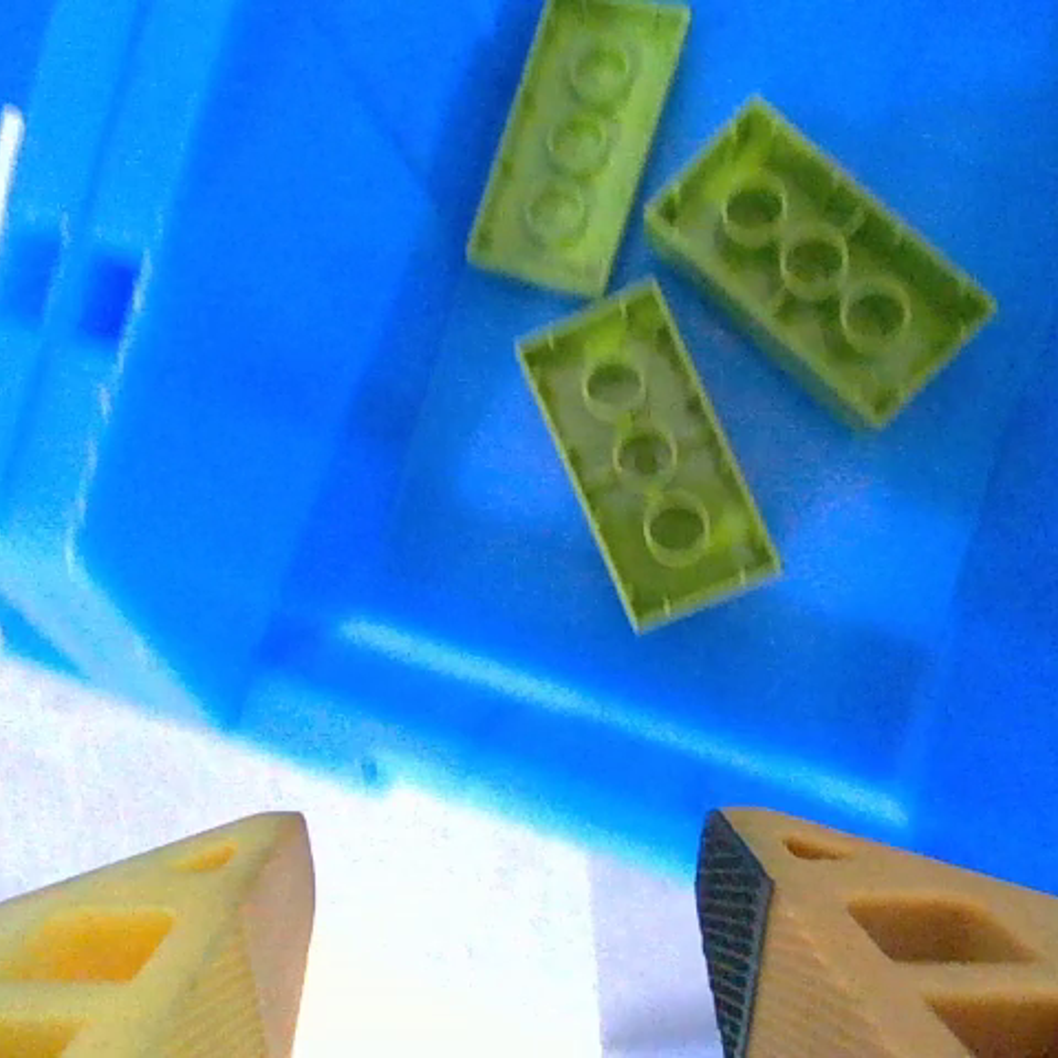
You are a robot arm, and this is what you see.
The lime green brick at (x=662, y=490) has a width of 32 mm.
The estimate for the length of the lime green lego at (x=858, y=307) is 64 mm.
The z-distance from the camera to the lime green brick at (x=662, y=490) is 179 mm.
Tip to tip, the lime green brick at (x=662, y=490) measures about 65 mm.
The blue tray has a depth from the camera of 135 mm.
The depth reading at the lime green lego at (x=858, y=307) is 174 mm.
